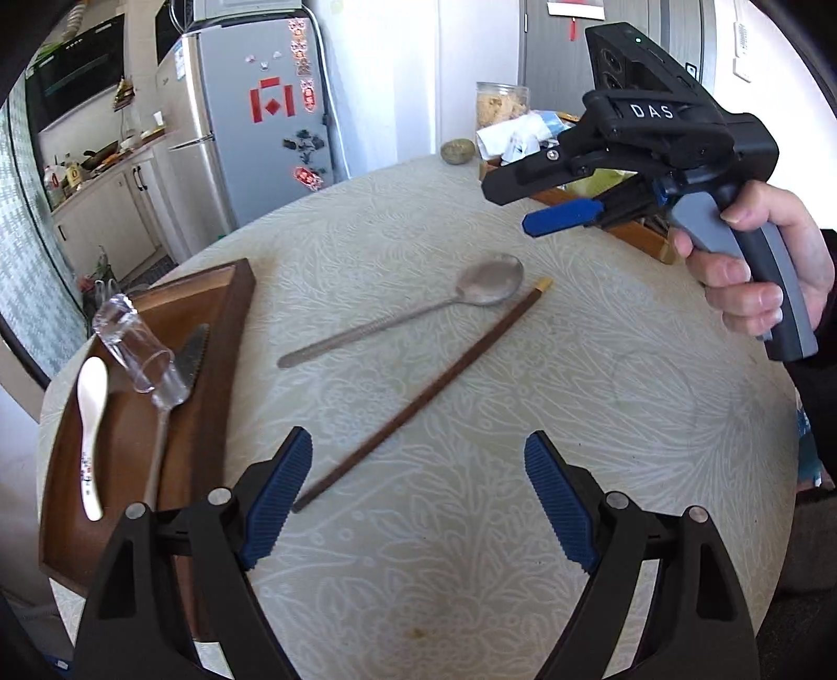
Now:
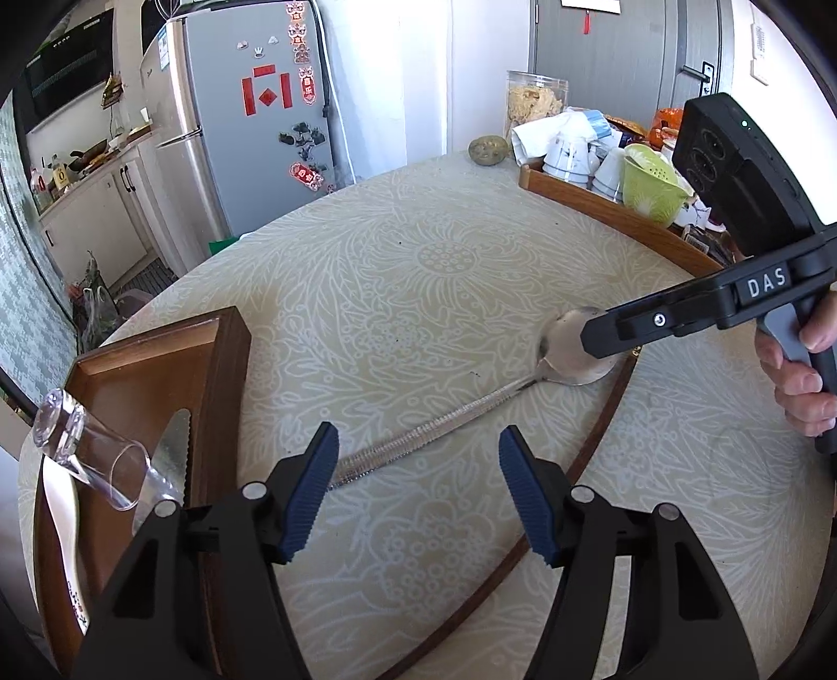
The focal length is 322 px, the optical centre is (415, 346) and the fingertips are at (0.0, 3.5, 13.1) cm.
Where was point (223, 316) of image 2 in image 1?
[238, 264]
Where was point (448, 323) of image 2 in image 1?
[395, 269]
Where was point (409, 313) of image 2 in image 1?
[368, 264]
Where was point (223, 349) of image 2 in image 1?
[236, 282]
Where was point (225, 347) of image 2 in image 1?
[237, 285]
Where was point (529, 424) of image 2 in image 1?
[441, 326]
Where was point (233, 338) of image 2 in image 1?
[244, 279]
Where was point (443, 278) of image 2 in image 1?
[397, 243]
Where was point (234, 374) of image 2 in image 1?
[242, 300]
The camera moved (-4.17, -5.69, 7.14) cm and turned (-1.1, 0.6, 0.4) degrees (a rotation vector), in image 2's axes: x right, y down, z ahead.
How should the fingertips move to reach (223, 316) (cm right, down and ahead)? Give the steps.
In image 1: (238, 264)
Lens distortion: too large to triangulate
Estimated depth ≈ 16.9 cm
Right of the camera ≈ -11.6 cm
Down from the camera ≈ -1.8 cm
From the fingertips = (right, down, depth) − fingertips = (-11.6, -1.8, 16.9) − (0.0, 3.5, 13.1) = (-11.6, -5.3, 3.8) cm
Is that point where the fingertips would close? no
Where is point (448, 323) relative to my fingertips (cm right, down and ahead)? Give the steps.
In image 1: (395, 269)
Lens distortion: small
With the camera's turn undone = (395, 269) rotated by (1.1, -0.6, -0.4) degrees = (391, 263)
Parallax in y = 263 − 323 = -60 px
Pixels from centre = 263 − 346 = -83 px
Depth = (focal length × move down − pixels from centre × move ahead) / parallax = (322 × (-5.69) − (-83) × 7.14) / (-60) = (-1832.18 − (-592.62)) / (-60) = -1239.56 / (-60) = 20.7 cm
Right of the camera = (x − centre x) × depth / focal length = (448 − 415) × 20.7 / 322 = 2.1 cm
Down from the camera = (y − centre y) × depth / focal length = (323 − 346) × 20.7 / 322 = -1.5 cm
From the fingertips = (right, down, depth) − fingertips = (2.1, -1.5, 20.7) − (0.0, 3.5, 13.1) = (2.1, -5.0, 7.6) cm
Is that point where the fingertips would close? no
